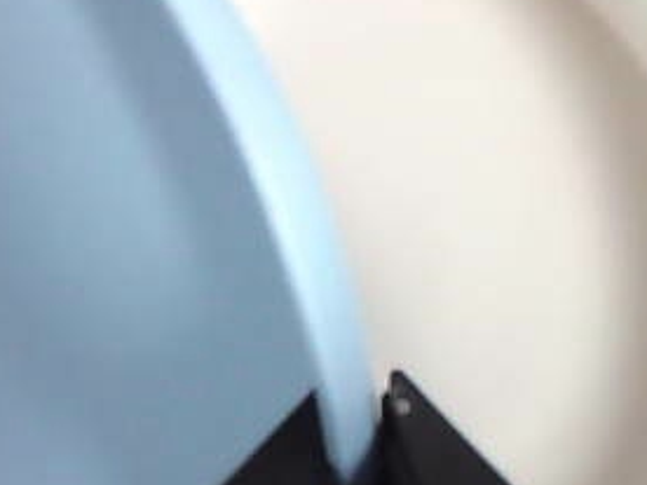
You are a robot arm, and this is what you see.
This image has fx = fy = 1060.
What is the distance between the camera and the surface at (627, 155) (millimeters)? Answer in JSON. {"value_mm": 228}
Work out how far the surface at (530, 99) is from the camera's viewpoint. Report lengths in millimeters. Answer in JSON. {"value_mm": 243}
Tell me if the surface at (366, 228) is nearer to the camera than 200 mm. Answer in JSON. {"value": false}
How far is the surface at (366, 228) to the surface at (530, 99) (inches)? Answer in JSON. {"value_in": 2.5}
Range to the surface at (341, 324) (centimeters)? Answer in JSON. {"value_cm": 12.4}
